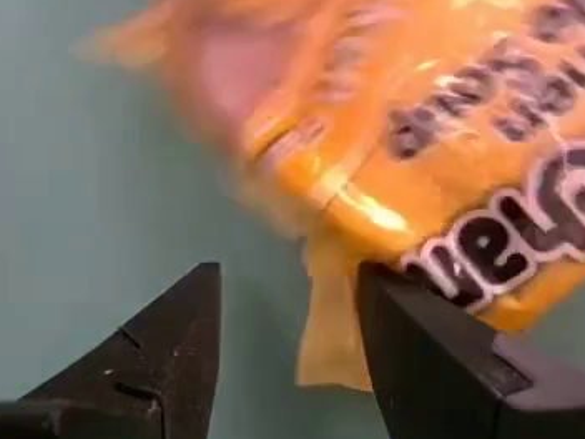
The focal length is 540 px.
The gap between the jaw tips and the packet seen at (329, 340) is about 10 millimetres.
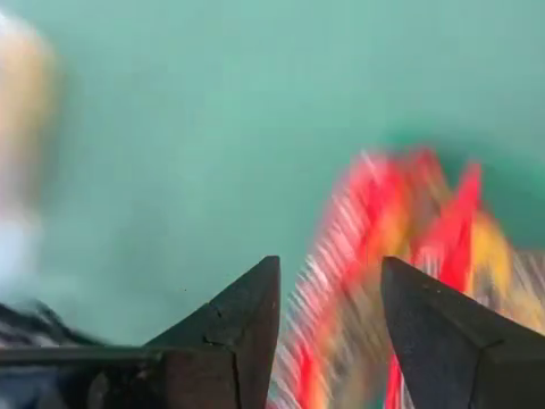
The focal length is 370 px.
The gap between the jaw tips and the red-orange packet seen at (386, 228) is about 99 millimetres.
